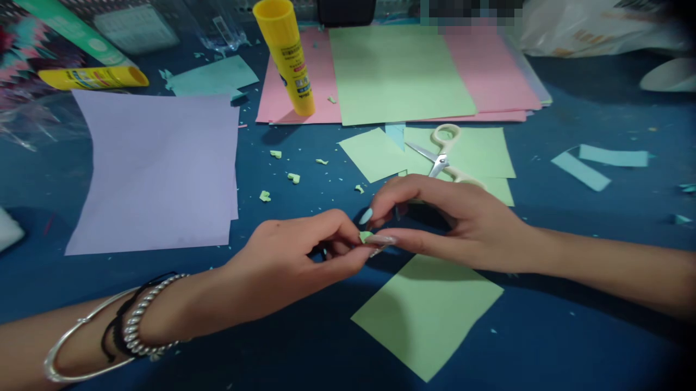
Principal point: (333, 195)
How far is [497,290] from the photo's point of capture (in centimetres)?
13.8

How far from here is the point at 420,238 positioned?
99 mm

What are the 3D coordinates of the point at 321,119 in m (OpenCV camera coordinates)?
(-0.014, -0.115, 0.195)

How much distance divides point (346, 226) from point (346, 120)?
0.162m

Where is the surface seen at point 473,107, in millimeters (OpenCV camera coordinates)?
(155, -130, 189)

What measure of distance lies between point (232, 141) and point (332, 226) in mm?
179

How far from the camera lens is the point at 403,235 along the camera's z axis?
102 mm

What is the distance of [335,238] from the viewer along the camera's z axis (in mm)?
123

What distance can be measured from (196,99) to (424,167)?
0.293 meters

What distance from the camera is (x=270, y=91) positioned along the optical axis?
8.26 inches

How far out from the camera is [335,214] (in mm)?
110

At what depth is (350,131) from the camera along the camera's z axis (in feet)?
0.633

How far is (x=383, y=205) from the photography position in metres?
0.101

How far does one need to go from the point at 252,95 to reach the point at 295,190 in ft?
0.576

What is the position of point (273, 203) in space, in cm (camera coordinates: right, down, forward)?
(-6.0, 1.1, 16.9)

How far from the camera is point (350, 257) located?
11.0 centimetres

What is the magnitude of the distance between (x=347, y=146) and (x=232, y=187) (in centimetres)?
13.4

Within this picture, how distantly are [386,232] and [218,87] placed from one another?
0.981ft
